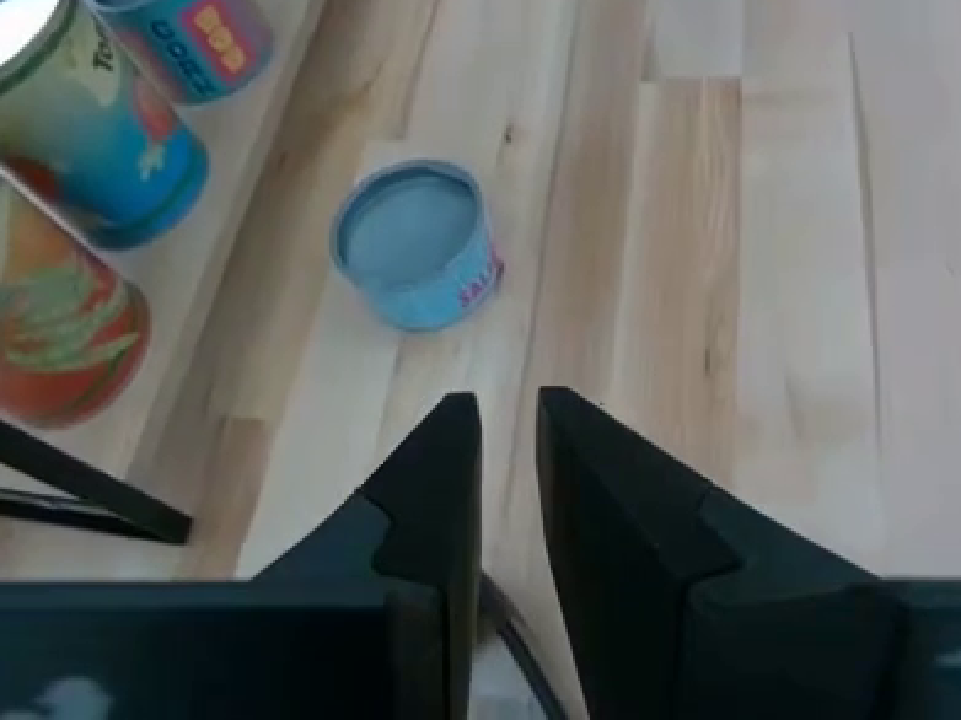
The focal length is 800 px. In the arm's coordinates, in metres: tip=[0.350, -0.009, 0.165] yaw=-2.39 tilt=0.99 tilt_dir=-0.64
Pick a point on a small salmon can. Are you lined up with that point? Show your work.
Small salmon can: pixel (414, 251)
Where the gripper would land, going straight down: (616, 659)
Error right in the picture ≈ -0.059 m
Error up in the picture ≈ 0.152 m
Picture right, in the arm's axes = (cos(yaw), sin(yaw)) = (cos(-2.39), sin(-2.39)) = (-0.731, -0.683)
Picture up, in the arm's axes = (-sin(yaw), cos(yaw)) = (0.683, -0.731)
Move = error right × picture right + error up × picture up = -0.059 × (-0.731, -0.683) + 0.152 × (0.683, -0.731) = (0.147, -0.071) m
Goal = tip + move = (0.350, -0.009) + (0.147, -0.071) = (0.497, -0.080) m
Length of the move = √(0.147² + (-0.071)²) = 0.163 m
Lined up (within 0.02 m)? 0.163 ≥ 0.02, so no
